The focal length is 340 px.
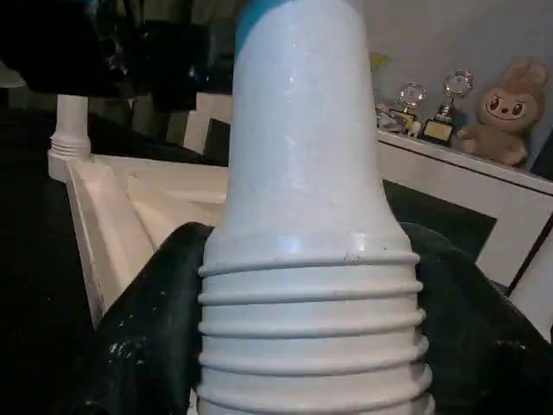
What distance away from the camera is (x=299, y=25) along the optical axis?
3.45 inches

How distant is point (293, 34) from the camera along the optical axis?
8.8 centimetres

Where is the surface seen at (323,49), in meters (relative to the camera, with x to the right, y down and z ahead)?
(0.012, -0.042, 0.088)

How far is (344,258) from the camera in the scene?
0.068 m

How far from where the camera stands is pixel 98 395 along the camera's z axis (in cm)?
5.6

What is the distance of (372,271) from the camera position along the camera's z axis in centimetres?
6.9

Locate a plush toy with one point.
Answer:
(505,117)

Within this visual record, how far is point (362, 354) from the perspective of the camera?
0.064m

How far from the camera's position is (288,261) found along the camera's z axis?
67 mm

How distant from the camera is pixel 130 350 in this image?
0.197 feet
